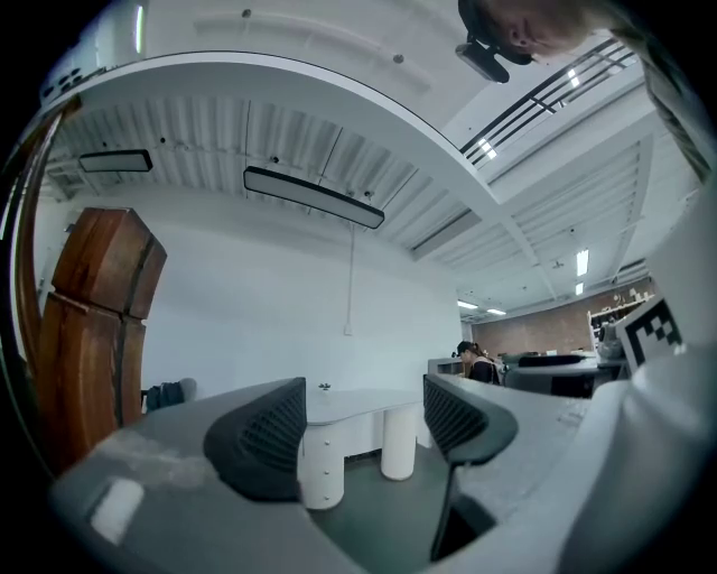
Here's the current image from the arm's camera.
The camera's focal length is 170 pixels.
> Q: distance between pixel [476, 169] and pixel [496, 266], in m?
2.25
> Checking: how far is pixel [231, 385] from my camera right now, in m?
1.01
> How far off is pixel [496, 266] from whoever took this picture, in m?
2.76
